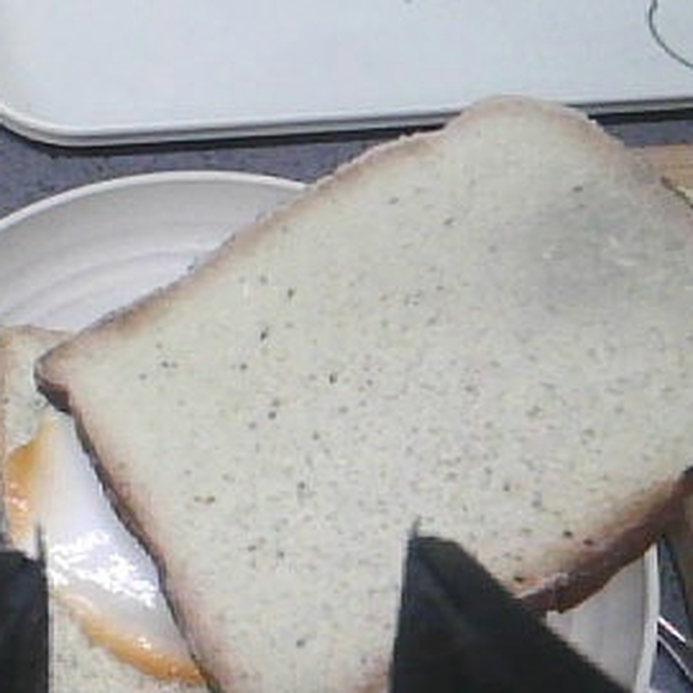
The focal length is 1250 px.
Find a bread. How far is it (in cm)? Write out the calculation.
Location: (474, 343)
Edges: (298, 201), (551, 606)
Apparent size = sqrt((551 - 298)^2 + (606 - 201)^2) = 478 px
True size ≈ 10.0 cm
Depth = focal length * true size / apparent size = 1250 * 10.0 / 478 = 26.2 cm
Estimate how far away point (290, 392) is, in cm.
26.1
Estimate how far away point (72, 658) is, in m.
0.276
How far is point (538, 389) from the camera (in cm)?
25.9
